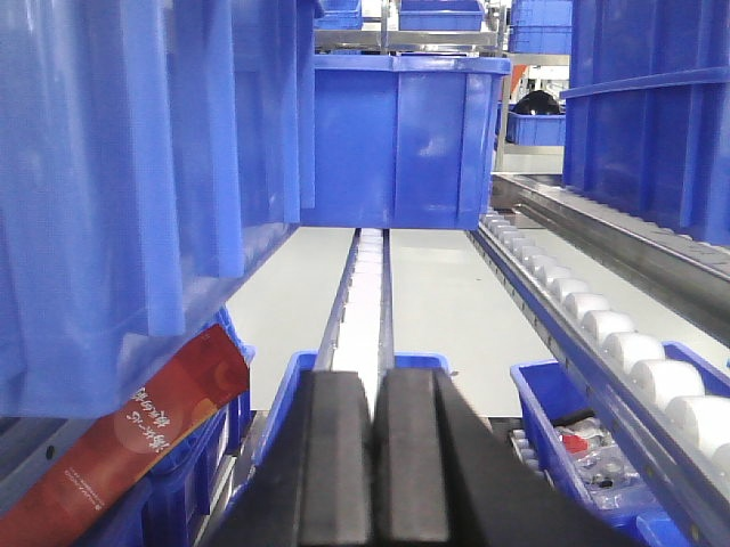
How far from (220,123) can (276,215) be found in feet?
0.456

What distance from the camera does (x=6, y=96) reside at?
14.4 centimetres

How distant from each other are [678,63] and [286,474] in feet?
2.234

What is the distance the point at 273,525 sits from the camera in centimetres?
6.8

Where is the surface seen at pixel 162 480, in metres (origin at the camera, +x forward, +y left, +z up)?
(0.695, 0.247, -0.277)

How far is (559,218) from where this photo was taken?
2.466 feet

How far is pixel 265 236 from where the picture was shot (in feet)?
1.153

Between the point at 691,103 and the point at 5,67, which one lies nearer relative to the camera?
the point at 5,67

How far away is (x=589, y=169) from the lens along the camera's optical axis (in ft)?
2.709

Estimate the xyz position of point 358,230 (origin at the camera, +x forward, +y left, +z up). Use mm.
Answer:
(633, 7, 26)

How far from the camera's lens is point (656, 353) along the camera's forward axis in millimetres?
330

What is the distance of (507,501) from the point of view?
7.0 centimetres

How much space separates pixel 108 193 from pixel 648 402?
277 mm

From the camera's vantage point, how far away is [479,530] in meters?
0.066

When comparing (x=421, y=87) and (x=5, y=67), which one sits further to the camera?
(x=421, y=87)

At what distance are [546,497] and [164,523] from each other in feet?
2.509

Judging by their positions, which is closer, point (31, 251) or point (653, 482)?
point (31, 251)

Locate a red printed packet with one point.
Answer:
(138, 433)
